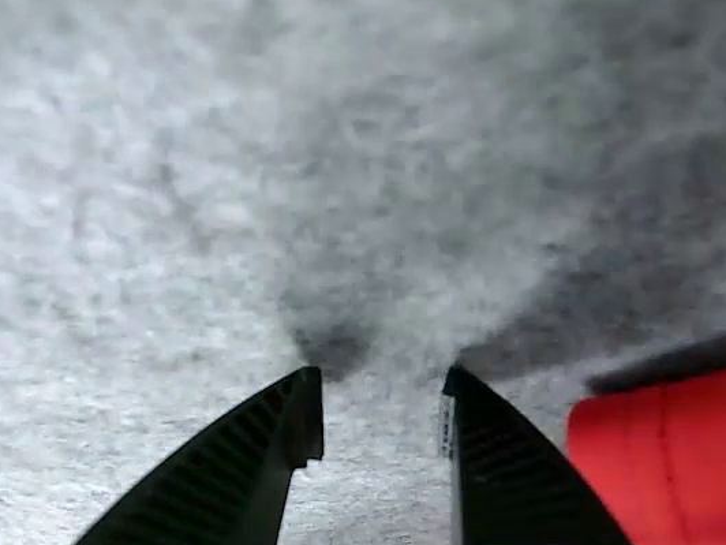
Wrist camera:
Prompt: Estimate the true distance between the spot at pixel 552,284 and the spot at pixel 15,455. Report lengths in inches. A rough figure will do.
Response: 6

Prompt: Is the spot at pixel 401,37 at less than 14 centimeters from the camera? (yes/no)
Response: Yes.

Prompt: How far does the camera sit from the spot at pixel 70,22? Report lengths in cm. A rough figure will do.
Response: 7

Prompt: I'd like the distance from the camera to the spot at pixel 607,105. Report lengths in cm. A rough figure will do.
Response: 8

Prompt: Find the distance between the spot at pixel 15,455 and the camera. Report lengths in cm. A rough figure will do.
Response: 17

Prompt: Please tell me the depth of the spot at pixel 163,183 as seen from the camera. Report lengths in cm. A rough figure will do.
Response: 9

